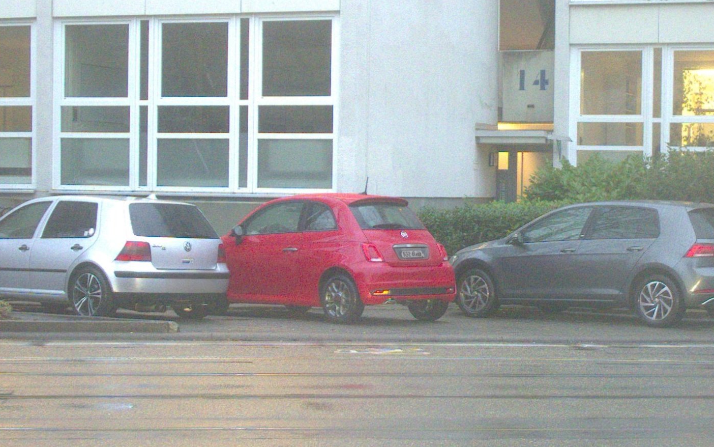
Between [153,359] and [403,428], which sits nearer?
[403,428]

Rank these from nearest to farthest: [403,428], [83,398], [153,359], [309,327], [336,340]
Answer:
[403,428], [83,398], [153,359], [336,340], [309,327]

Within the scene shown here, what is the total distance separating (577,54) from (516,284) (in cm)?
1322

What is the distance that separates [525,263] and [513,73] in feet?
47.0

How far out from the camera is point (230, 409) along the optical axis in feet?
40.1

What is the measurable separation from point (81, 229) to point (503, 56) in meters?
16.0

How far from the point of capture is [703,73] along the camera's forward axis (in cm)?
3783

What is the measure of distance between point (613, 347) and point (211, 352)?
171 inches

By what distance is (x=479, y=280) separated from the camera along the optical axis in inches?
846

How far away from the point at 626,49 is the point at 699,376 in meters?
19.2

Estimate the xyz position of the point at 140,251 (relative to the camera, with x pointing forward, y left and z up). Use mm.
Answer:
(19007, 2359, -300)

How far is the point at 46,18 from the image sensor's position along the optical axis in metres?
29.7

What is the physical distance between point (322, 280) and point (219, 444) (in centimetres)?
974

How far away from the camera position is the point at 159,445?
10.5 m

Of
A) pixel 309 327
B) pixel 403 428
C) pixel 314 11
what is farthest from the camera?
pixel 314 11

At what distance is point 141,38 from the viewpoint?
105 feet

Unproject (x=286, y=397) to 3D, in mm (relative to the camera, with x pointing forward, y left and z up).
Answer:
(12965, 526, -1282)

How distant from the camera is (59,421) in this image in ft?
37.4

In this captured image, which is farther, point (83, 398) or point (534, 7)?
point (534, 7)

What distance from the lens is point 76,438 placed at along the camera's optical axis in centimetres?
1078

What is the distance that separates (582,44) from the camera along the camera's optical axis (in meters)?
33.4

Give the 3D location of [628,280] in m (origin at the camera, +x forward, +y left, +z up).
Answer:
(20.05, -3.14, -0.66)

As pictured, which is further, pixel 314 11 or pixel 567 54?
pixel 567 54
